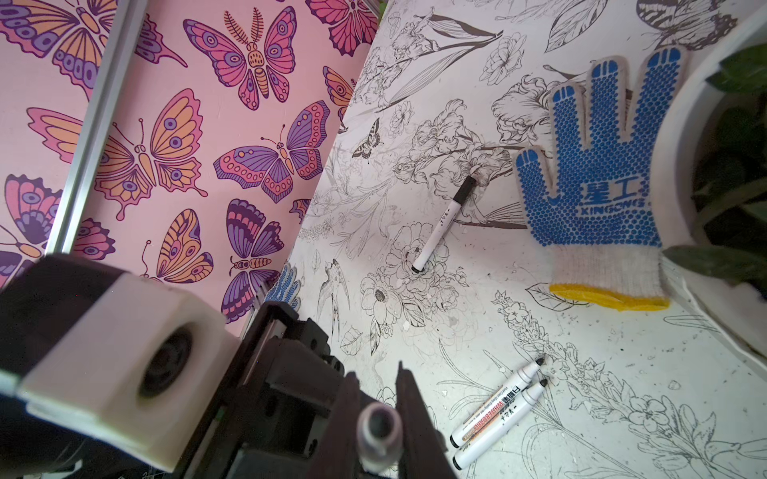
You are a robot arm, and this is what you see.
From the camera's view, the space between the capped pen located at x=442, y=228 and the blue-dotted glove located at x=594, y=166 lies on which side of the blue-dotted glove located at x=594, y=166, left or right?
Left
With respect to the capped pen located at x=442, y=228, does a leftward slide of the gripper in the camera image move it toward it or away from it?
Away from it
